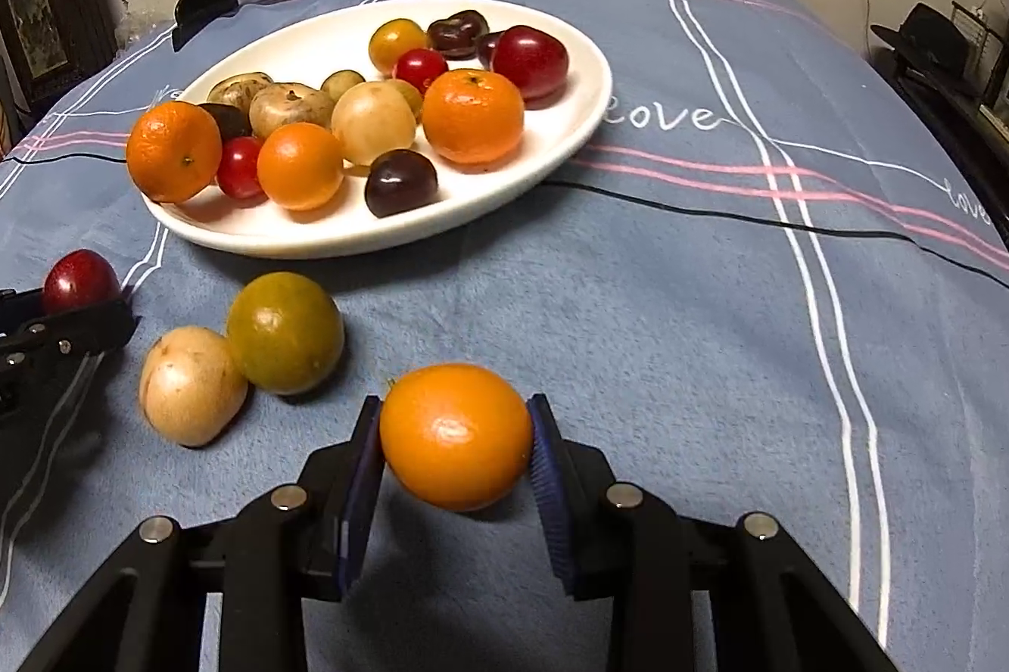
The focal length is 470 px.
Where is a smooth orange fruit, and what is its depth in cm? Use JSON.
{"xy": [454, 424], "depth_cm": 9.6}
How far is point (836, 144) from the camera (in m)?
0.200
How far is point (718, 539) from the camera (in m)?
0.066
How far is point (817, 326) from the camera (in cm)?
14.1
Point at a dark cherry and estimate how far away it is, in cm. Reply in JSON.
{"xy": [403, 181], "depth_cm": 16.8}
